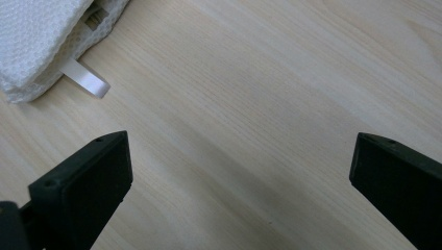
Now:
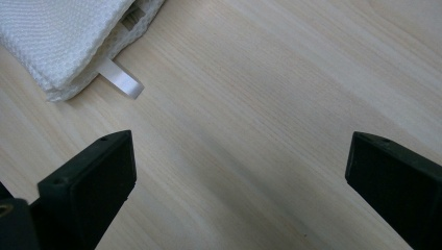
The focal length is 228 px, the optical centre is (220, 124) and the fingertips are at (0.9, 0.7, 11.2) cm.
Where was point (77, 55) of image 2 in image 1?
[39, 53]
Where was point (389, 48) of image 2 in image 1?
[341, 42]
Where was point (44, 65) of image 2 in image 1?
[2, 64]
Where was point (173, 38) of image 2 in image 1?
[138, 37]
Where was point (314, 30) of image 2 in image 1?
[273, 27]
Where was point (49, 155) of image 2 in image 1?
[13, 159]
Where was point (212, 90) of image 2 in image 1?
[177, 86]
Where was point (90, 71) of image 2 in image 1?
[53, 71]
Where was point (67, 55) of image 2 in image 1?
[27, 54]
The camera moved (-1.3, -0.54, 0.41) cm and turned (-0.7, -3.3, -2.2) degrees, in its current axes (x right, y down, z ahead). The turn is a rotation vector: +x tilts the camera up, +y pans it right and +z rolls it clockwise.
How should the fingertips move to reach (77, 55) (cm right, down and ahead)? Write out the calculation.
In image 1: (39, 53)
Lens distortion: small, but there's too little parallax to triangulate reliably
Depth: about 14.0 cm
Right of the camera = (x - centre x) * depth / focal length = (77 - 220) * 14.0 / 228 = -8.8 cm
Down from the camera = (y - centre y) * depth / focal length = (55 - 124) * 14.0 / 228 = -4.2 cm
Offset = (right, down, depth) - fingertips = (-8.8, -4.2, 14.0) - (0.9, 0.7, 11.2) = (-9.7, -4.9, 2.8) cm
Between the fingers? no
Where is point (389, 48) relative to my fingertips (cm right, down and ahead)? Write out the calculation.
In image 1: (341, 42)
Lens distortion: small
Without the rotation = (341, 42) rotated by (0.7, 3.3, 2.2) degrees = (362, 41)
Parallax in x = 362 - 389 = -27 px
Pixels from centre = 362 - 220 = 142 px
Depth = (focal length * move right - pixels from centre * move ahead) / parallax = (228 * (-1.3) - 142 * 0.41) / (-27) = (-296.4 - 58.22) / (-27) = -354.62 / (-27) = 13.1 cm
Right of the camera: about 9.8 cm
Down from the camera: about -4.5 cm
Offset = (right, down, depth) - fingertips = (9.8, -4.5, 13.1) - (0.9, 0.7, 11.2) = (8.9, -5.2, 1.9) cm
Between the fingers? no
